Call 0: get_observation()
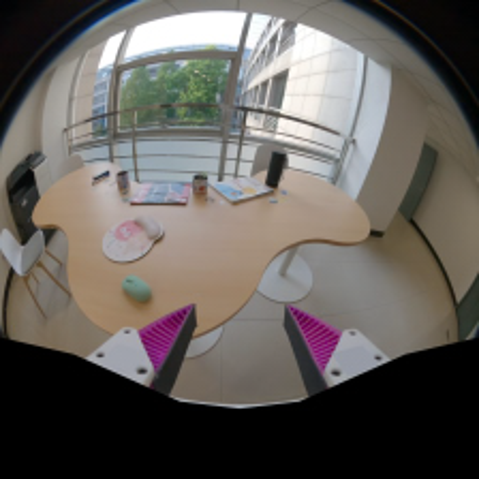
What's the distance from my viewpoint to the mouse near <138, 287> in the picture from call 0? The camera is 0.43 m from the mouse near <138, 287> in the picture from call 0.
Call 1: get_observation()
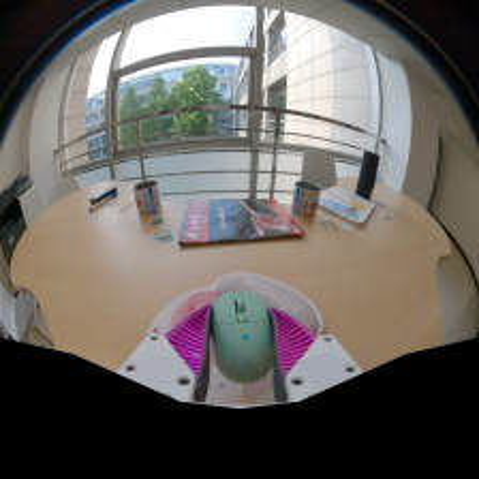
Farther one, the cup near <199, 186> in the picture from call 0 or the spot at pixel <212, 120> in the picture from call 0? It would be the spot at pixel <212, 120> in the picture from call 0.
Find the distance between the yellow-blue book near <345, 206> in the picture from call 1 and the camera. About 0.55 m from the camera.
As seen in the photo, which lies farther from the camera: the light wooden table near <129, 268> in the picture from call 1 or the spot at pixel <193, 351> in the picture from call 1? Farther: the light wooden table near <129, 268> in the picture from call 1
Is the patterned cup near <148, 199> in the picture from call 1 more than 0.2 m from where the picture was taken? yep
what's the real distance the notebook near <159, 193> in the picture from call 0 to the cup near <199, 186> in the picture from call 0 Just about 0.20 m.
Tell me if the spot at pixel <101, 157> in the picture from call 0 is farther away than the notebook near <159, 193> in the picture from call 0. yep
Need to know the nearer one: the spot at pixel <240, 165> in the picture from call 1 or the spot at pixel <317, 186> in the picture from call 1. The closer one is the spot at pixel <317, 186> in the picture from call 1.
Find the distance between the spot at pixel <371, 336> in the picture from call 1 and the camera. It's about 0.21 m away.
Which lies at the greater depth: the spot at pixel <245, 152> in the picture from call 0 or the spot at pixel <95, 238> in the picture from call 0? The spot at pixel <245, 152> in the picture from call 0, it's more distant.
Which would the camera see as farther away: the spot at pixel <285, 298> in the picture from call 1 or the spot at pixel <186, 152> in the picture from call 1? The spot at pixel <186, 152> in the picture from call 1, by depth.
